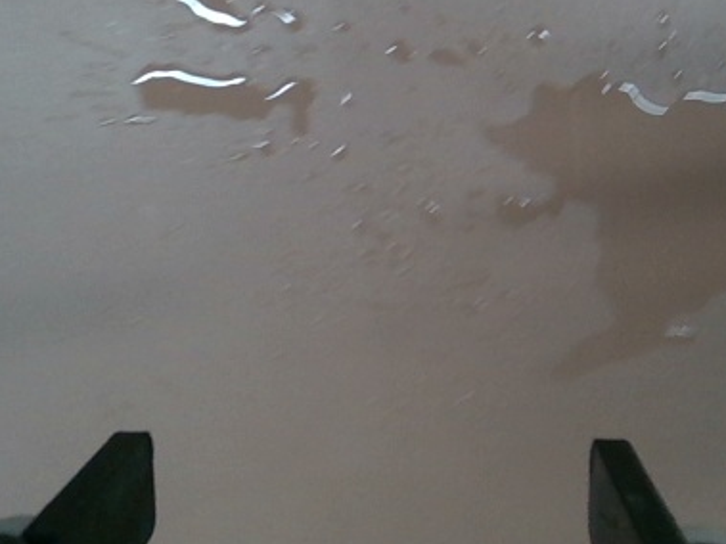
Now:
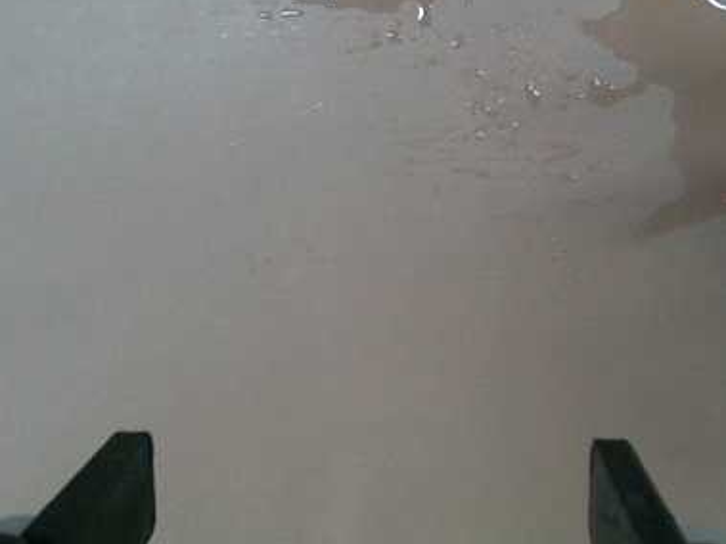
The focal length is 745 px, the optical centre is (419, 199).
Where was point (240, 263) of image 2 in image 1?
[92, 408]
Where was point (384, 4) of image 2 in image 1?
[251, 110]
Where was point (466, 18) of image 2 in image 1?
[349, 125]
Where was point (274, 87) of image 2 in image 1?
[124, 205]
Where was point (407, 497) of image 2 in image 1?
out of view
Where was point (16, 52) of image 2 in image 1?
out of view
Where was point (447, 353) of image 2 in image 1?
[340, 507]
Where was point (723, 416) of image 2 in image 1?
out of view
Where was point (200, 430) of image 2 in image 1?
out of view
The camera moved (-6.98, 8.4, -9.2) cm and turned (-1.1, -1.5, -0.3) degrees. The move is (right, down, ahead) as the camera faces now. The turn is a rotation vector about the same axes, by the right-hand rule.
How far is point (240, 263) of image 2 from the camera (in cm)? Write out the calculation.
Match in image 1: (92, 408)
Lens distortion: small
With the camera's turn undone = (92, 408) rotated by (1.1, 1.5, 0.3) degrees = (116, 389)
Shift in y = 389 - 263 = 126 px
Pixels from centre = 389 - 199 = 190 px
Depth = (focal length * move down - pixels from centre * move ahead) / shift = (745 * 8.4 - 190 * (-9.2)) / 126 = (6258 - (-1748)) / 126 = 8006 / 126 = 63.5 cm
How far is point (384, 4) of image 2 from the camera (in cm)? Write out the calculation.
Match in image 1: (251, 110)
Lens distortion: small
With the camera's turn undone = (251, 110) rotated by (1.1, 1.5, 0.3) degrees = (271, 95)
Shift in x = 271 - 384 = -113 px
Pixels from centre = 271 - 419 = -148 px
Depth = (focal length * move right - pixels from centre * move ahead) / shift = (745 * (-6.98) - (-148) * (-9.2)) / (-113) = (-5200.1 - 1361.6) / (-113) = -6561.7 / (-113) = 58.1 cm
